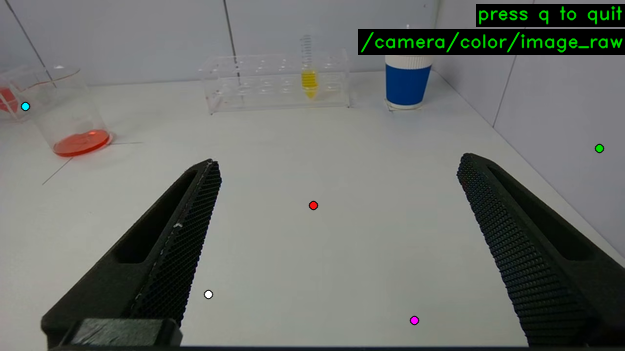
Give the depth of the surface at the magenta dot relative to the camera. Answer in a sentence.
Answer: It's roughly 22.9 cm from the lens.
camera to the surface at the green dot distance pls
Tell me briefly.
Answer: Looks like 28.8 cm.
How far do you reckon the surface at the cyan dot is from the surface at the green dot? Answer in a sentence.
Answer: It's about 63.5 cm.
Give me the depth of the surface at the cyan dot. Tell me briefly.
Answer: 39.6 cm.
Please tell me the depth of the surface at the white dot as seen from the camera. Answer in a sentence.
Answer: I'd say 25.5 cm.
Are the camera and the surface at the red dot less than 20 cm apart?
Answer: no
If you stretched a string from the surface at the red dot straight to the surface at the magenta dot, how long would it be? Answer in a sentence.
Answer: The distance is about 15.0 cm.
